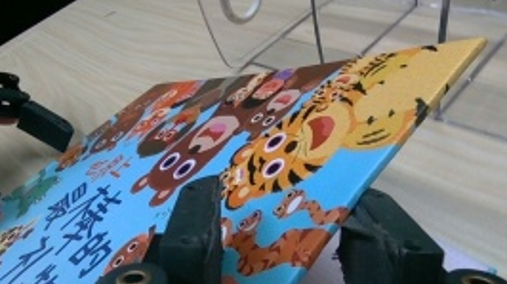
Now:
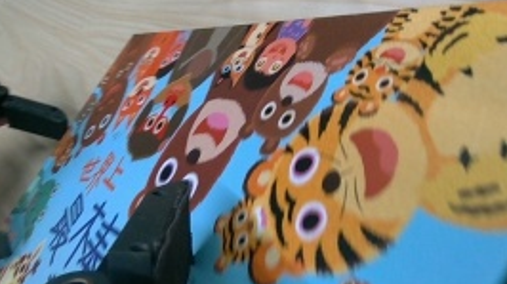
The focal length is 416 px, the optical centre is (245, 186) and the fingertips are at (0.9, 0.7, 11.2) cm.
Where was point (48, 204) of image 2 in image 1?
[48, 192]
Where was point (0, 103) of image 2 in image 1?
[21, 104]
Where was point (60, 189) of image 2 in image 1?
[62, 181]
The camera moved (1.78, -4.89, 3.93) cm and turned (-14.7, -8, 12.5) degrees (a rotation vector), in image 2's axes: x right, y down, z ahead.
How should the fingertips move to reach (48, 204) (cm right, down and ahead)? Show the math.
In image 1: (48, 192)
Lens distortion: small
Corrected for the turn = (48, 192) rotated by (14.7, 8, -12.5) degrees = (107, 122)
Shift in y = 122 - 204 = -82 px
Pixels from centre = 122 - 186 = -64 px
Depth = (focal length * move down - pixels from centre * move ahead) / shift = (416 * (-4.89) - (-64) * 3.93) / (-82) = (-2034.24 - (-251.52)) / (-82) = -1782.72 / (-82) = 21.7 cm
Right of the camera = (x - centre x) * depth / focal length = (48 - 245) * 21.7 / 416 = -10.3 cm
Down from the camera = (y - centre y) * depth / focal length = (204 - 186) * 21.7 / 416 = 0.9 cm
Offset = (right, down, depth) - fingertips = (-10.3, 0.9, 21.7) - (0.9, 0.7, 11.2) = (-11.2, 0.2, 10.5) cm
Between the fingers? no
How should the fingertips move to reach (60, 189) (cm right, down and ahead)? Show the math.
In image 1: (62, 181)
Lens distortion: small
Corrected for the turn = (62, 181) rotated by (14.7, 8, -12.5) degrees = (116, 109)
Shift in y = 109 - 189 = -80 px
Pixels from centre = 109 - 186 = -77 px
Depth = (focal length * move down - pixels from centre * move ahead) / shift = (416 * (-4.89) - (-77) * 3.93) / (-80) = (-2034.24 - (-302.61)) / (-80) = -1731.63 / (-80) = 21.6 cm
Right of the camera = (x - centre x) * depth / focal length = (60 - 245) * 21.6 / 416 = -9.6 cm
Down from the camera = (y - centre y) * depth / focal length = (189 - 186) * 21.6 / 416 = 0.2 cm
Offset = (right, down, depth) - fingertips = (-9.6, 0.2, 21.6) - (0.9, 0.7, 11.2) = (-10.5, -0.5, 10.4) cm
Between the fingers? no
